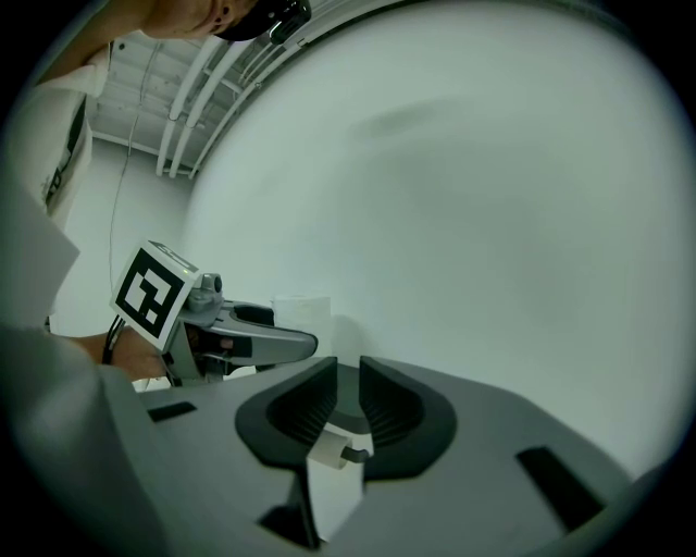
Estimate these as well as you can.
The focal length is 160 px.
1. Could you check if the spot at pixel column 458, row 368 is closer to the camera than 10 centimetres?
No
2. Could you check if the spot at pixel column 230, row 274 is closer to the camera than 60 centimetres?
Yes
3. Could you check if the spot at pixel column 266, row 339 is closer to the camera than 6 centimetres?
No
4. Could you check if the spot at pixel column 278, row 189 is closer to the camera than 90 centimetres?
Yes
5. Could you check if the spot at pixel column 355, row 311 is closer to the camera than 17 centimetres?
No
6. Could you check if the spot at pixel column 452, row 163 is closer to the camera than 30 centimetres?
Yes
